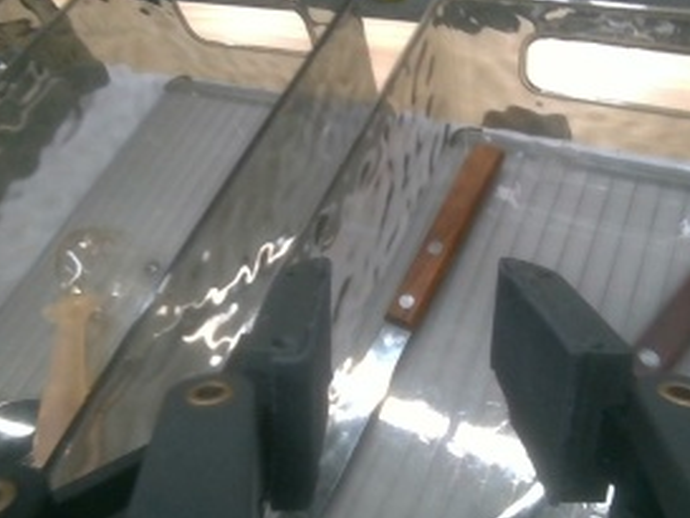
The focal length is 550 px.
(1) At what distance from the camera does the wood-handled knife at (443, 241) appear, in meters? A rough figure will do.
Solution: 0.24 meters.
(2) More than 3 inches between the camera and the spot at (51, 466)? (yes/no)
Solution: Yes.
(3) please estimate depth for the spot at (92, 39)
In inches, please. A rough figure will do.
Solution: 12 inches.
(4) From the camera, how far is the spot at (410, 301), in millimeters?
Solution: 227 millimeters.
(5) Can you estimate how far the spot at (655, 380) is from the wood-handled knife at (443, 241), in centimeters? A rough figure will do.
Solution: 17 centimeters.
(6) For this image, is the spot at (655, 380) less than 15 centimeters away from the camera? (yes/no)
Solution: Yes.
